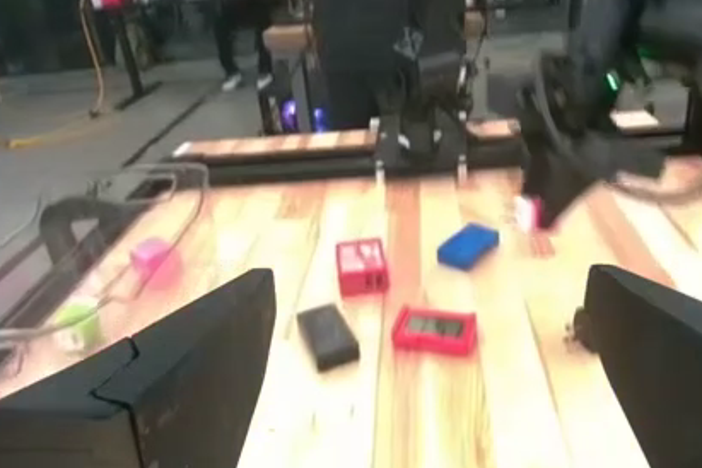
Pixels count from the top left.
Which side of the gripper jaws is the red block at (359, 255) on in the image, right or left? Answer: left
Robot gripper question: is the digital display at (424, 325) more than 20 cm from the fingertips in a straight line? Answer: yes
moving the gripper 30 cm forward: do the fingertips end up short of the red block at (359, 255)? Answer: yes
